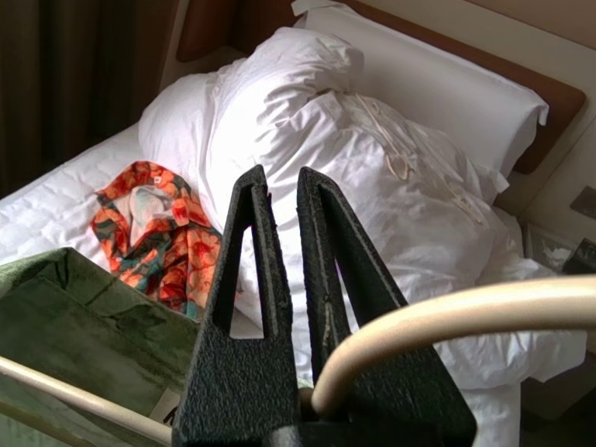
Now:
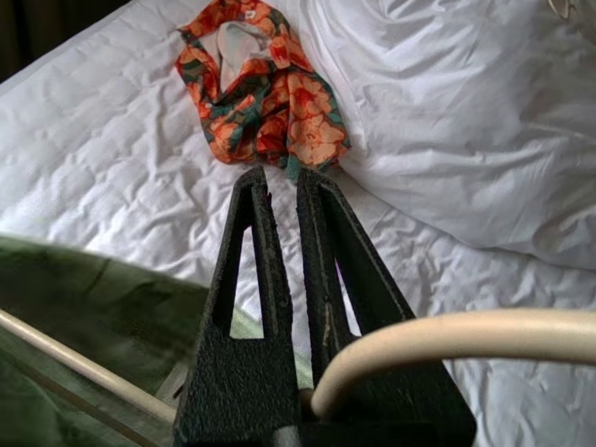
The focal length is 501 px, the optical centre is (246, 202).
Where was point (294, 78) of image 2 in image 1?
[192, 233]
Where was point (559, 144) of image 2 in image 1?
[414, 280]
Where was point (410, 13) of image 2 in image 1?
[283, 179]
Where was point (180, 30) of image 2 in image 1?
[97, 193]
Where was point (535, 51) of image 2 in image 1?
[383, 206]
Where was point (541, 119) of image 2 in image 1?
[395, 260]
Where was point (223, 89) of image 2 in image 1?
[132, 244]
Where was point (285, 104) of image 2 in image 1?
[184, 257]
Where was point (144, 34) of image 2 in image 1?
[64, 198]
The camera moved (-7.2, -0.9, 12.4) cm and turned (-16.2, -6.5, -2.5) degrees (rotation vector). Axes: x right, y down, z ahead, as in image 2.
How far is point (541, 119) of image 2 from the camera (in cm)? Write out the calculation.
Same point in image 1: (395, 260)
Lens distortion: small
Corrected for the turn = (395, 260) rotated by (16.2, 6.5, 2.5) degrees = (461, 125)
Shift in x = 461 - 541 = -80 px
Pixels from centre = 461 - 246 = 215 px
Depth = (focal length * move right - pixels from centre * move ahead) / shift = (501 * (-7.2) - 215 * 12.4) / (-80) = (-3607.2 - 2666) / (-80) = -6273.2 / (-80) = 78.4 cm
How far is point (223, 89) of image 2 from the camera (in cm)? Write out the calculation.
Same point in image 1: (132, 244)
Lens distortion: small
Corrected for the turn = (132, 244) rotated by (16.2, 6.5, 2.5) degrees = (191, 98)
Shift in x = 191 - 223 = -32 px
Pixels from centre = 191 - 246 = -55 px
Depth = (focal length * move right - pixels from centre * move ahead) / shift = (501 * (-7.2) - (-55) * 12.4) / (-32) = (-3607.2 - (-682)) / (-32) = -2925.2 / (-32) = 91.4 cm
